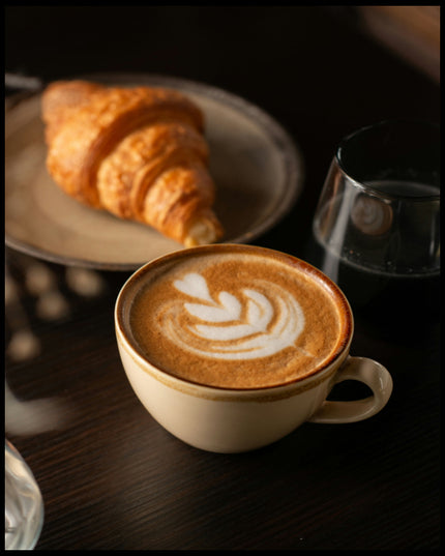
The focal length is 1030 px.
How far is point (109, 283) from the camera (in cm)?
56.0
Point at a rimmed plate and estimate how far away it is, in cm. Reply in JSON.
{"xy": [125, 243], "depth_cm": 59.2}
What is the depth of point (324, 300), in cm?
48.3
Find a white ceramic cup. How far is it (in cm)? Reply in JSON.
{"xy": [243, 406], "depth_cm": 43.7}
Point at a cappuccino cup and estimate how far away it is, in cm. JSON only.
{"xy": [240, 347], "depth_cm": 46.2}
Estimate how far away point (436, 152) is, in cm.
55.6
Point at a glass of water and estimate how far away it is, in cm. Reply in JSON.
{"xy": [382, 220], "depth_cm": 50.7}
